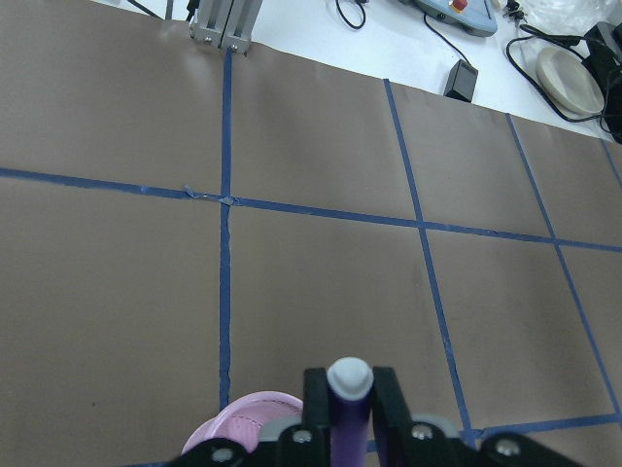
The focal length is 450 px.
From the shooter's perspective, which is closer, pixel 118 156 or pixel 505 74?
pixel 118 156

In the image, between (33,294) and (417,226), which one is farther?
(417,226)

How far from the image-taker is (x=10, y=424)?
12.24 inches

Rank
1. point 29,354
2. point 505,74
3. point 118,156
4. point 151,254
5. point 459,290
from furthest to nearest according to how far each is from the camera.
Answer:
point 505,74
point 459,290
point 118,156
point 151,254
point 29,354

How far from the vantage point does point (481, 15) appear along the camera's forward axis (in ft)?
3.213

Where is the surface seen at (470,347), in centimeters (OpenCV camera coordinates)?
(17.5, 12.5, 50.3)

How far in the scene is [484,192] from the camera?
0.636 meters

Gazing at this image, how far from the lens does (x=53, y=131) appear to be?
419 mm

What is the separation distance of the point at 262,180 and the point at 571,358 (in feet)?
1.433

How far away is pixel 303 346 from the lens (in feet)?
1.390

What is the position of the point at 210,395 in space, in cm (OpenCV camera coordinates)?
(-8.5, 13.2, 37.2)

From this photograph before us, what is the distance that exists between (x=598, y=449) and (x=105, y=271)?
0.559 meters

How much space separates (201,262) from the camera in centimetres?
42.0

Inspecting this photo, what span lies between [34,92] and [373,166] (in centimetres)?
37.3

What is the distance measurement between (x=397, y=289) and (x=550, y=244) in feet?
0.952

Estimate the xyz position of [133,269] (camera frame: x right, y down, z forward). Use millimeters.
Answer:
(-156, 29, 392)

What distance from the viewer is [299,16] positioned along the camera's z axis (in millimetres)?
766

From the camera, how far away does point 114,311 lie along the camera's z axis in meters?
0.371

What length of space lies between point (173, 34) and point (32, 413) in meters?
0.421

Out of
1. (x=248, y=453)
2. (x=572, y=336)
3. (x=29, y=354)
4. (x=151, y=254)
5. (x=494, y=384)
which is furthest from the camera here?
(x=572, y=336)

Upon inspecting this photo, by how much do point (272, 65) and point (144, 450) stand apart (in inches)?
17.84

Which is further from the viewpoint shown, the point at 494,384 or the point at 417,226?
the point at 417,226

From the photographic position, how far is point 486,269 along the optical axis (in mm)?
568
